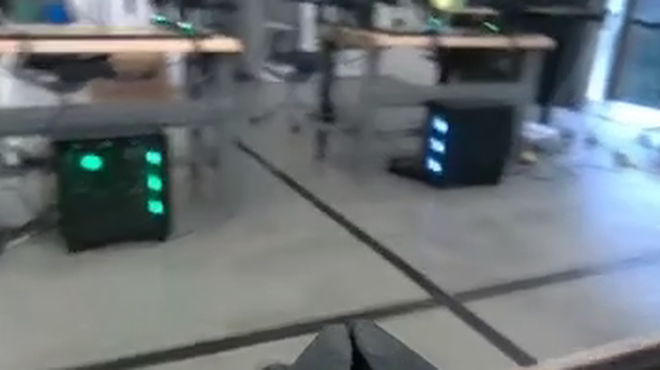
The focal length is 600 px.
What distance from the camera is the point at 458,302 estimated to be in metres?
2.20

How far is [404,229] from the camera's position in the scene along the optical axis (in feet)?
9.31

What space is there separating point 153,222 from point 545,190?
220.7cm

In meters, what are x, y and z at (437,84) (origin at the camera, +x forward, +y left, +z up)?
(3.581, -0.612, 0.567)

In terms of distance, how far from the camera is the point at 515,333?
2.02 metres

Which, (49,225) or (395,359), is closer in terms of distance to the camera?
(395,359)

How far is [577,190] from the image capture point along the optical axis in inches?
140.11

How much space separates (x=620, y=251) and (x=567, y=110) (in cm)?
256.7

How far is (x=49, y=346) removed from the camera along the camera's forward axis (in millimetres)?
1772

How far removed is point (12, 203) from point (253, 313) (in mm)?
1408

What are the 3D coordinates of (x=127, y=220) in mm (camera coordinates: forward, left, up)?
(2535, 872, -153)

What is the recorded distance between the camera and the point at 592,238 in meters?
2.88

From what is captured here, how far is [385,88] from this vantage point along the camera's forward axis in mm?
3441

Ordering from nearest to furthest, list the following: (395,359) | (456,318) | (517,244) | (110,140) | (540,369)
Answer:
(395,359), (540,369), (456,318), (110,140), (517,244)

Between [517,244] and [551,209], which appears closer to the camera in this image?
[517,244]

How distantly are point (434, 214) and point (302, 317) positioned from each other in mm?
1221

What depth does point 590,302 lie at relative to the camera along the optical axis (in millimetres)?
2264

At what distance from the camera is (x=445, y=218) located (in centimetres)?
300.4

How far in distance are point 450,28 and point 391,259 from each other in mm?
1574

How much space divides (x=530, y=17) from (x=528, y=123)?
64.7 cm

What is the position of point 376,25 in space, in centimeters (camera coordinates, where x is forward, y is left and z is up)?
(347.3, -25.1, 88.0)

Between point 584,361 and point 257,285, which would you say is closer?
point 584,361

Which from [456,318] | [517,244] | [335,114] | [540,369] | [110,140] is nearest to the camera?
[540,369]
